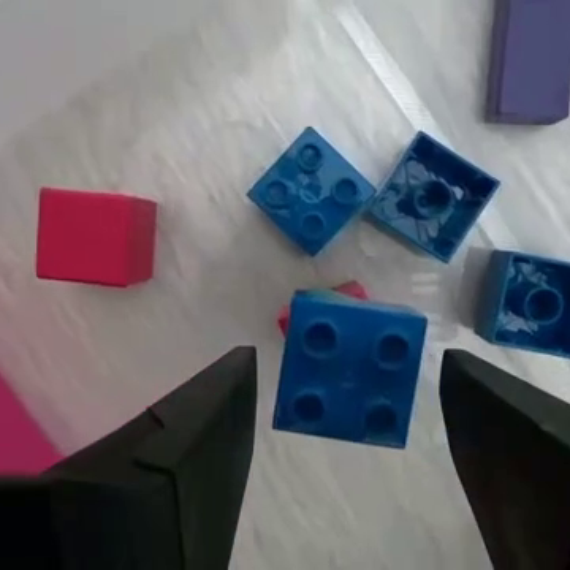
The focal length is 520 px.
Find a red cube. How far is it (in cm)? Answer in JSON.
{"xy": [98, 227], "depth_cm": 17.3}
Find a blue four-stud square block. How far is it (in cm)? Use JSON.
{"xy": [355, 339], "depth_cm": 11.2}
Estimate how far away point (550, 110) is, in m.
0.18
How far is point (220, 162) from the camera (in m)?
0.20
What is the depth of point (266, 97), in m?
0.20
